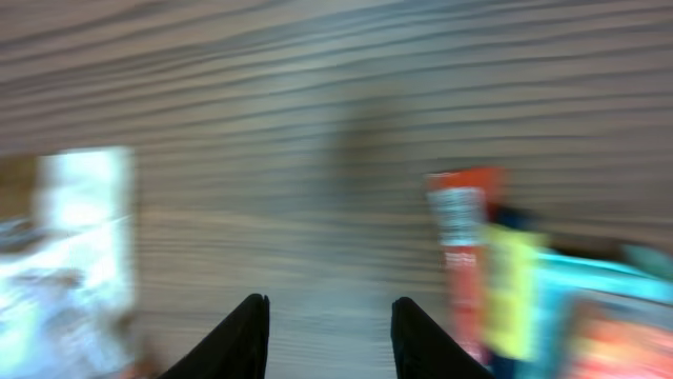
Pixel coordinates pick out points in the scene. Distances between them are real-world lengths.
Euclidean distance pixel column 355, row 361 to pixel column 433, row 287: 7.6 cm
pixel column 185, row 47 depth estimate: 18.6 cm
pixel column 31, row 43 distance from lens: 19.2 cm
depth of pixel column 415, row 99: 18.4 cm
